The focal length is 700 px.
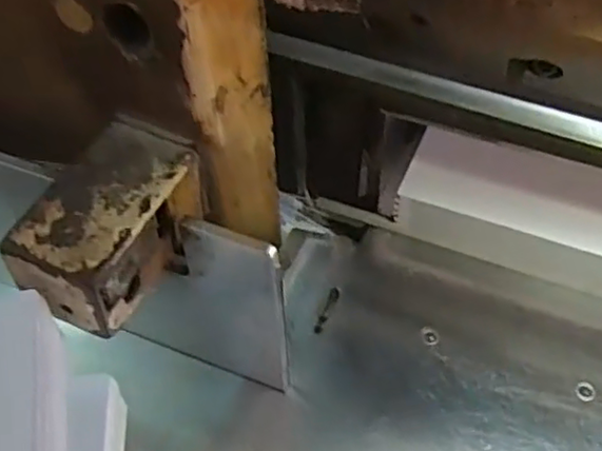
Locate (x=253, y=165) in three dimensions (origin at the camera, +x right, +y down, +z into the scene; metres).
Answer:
(-0.031, -0.040, 0.464)

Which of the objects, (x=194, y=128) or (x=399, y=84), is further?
(x=399, y=84)

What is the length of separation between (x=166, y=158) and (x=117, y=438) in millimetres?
181

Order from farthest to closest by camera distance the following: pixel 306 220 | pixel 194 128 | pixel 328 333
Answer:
pixel 306 220 → pixel 328 333 → pixel 194 128

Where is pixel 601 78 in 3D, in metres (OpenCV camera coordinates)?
(0.166, -0.081, 0.380)

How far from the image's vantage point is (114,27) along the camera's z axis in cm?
36.5

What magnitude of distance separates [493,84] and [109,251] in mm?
257

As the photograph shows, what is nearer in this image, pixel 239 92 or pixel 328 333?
pixel 239 92

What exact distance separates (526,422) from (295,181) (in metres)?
0.27

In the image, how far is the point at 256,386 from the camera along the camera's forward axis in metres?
0.51

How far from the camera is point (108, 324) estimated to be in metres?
0.38

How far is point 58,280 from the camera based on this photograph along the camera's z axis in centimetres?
35.7

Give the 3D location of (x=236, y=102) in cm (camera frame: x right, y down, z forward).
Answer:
(-3.7, -7.2, 40.8)

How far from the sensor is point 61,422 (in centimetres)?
36.0

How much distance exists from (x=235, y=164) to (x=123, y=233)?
101mm

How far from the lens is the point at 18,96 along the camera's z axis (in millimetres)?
453

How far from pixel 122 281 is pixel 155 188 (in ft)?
0.18

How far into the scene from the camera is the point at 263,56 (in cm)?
41.9

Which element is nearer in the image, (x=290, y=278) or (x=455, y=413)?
(x=290, y=278)

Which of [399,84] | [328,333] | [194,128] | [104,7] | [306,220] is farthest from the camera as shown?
[306,220]

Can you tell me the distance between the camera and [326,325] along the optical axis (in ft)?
1.81

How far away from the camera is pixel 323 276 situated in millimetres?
521

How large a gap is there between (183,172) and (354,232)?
259mm
